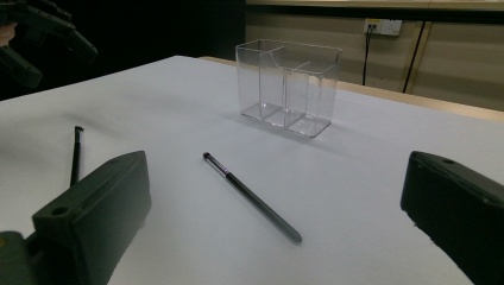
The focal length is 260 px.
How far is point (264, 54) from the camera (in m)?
0.318
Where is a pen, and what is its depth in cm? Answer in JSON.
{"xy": [282, 225], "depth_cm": 21.0}
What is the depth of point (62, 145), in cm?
33.6
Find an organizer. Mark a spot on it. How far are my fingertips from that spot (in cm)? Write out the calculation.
Where the fingertips would meet: pixel (272, 156), depth ≈ 11.2 cm
Organizer: pixel (288, 70), depth ≈ 30.6 cm
Ahead = object depth - fingertip depth = 30.6 - 11.2 = 19.4 cm
Right of the fingertips ≈ 3.5 cm
Down from the fingertips ≈ -9.1 cm
Distance = √(ahead² + right² + down²) = √(19.4² + 3.5² + (-9.1)²) = 21.7 cm
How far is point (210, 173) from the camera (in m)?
0.277
